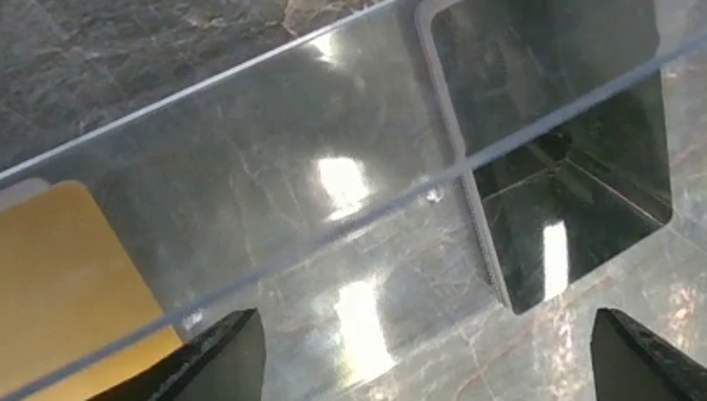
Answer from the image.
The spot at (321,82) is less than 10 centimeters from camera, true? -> No
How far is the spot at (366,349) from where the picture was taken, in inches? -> 8 inches, roughly.
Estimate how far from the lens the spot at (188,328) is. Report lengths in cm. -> I'd say 17 centimeters.
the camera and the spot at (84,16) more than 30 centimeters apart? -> No
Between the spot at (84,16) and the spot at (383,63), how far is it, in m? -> Approximately 0.06 meters.
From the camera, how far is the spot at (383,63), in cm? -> It's about 16 centimeters away.
